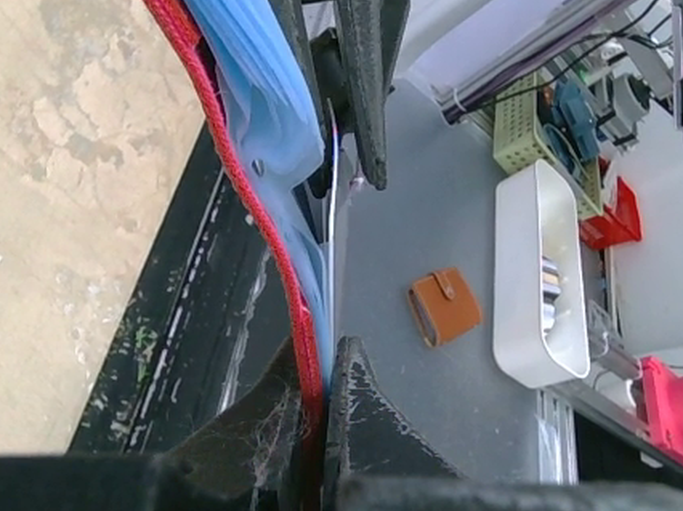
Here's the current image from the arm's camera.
what is distance of the point at [234, 231] to the camera
(Unit: cm) Leave out the unit.
Answer:
59.5
how far apart the point at [79, 117] and the point at [76, 114]
(Unit: cm) Leave out the unit.
Answer:
0.4
What's the distance from my viewpoint to the point at [496, 207], in cm? Leave out the unit.
Answer:
93.7
What is the distance between the camera and the point at [512, 332], in cm? Leave out the unit.
Answer:
77.9
